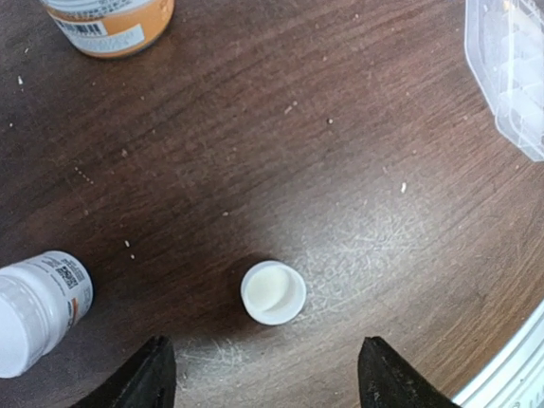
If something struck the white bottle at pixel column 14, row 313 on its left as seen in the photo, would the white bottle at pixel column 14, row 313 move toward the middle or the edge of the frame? the middle
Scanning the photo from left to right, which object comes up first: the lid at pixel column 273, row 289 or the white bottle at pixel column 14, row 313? the white bottle
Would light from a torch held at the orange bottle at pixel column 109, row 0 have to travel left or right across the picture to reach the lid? right
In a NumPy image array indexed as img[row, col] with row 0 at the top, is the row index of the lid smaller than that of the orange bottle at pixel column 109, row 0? no
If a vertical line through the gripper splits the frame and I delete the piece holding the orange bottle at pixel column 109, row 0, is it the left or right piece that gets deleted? left
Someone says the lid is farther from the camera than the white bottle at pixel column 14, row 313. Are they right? yes
